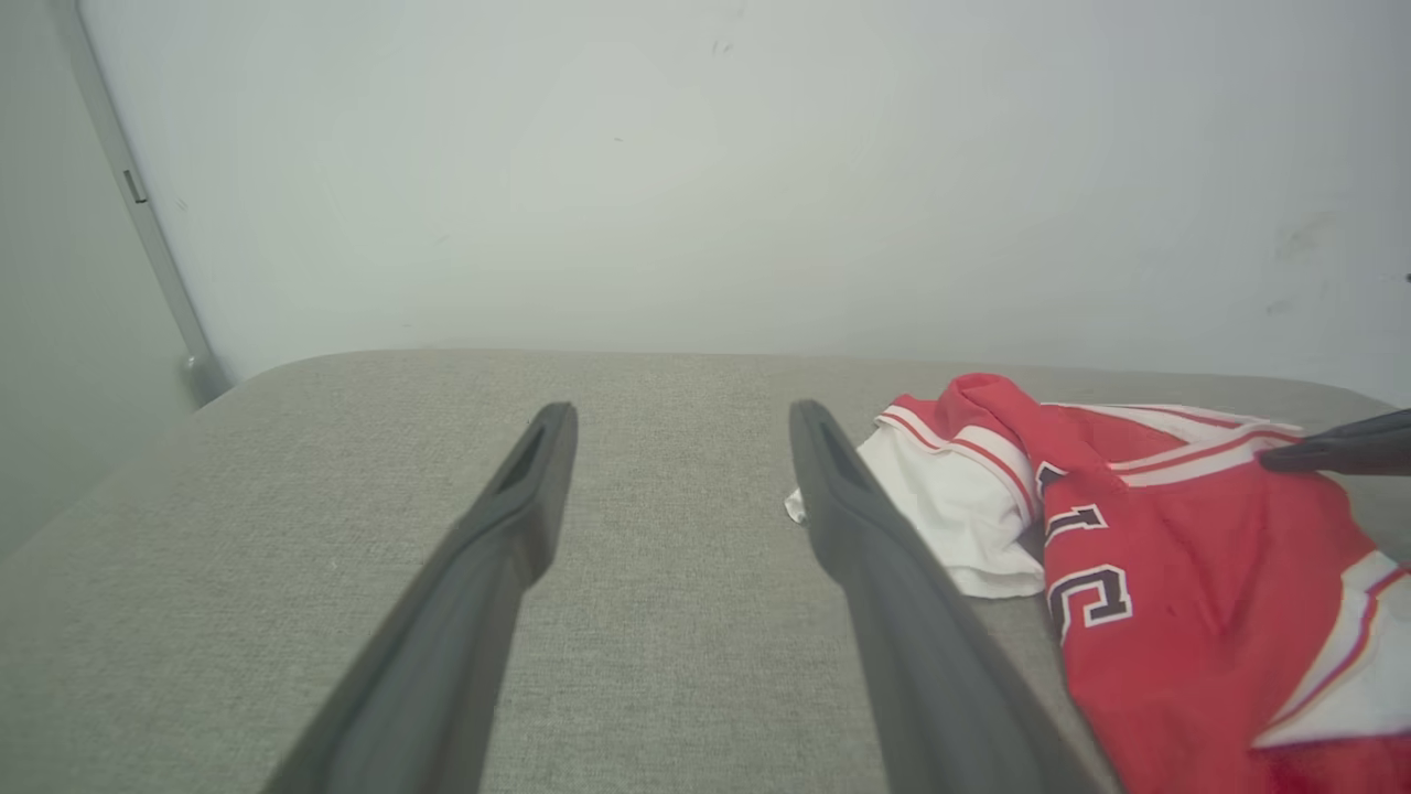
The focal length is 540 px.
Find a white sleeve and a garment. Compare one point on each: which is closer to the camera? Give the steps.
White sleeve: at (948, 494), depth ≈ 28.4 cm
Garment: at (1227, 597), depth ≈ 20.4 cm
Depths: 20.4 < 28.4
Answer: garment
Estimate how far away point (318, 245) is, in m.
0.628
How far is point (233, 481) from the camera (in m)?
0.309
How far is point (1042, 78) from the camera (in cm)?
54.9
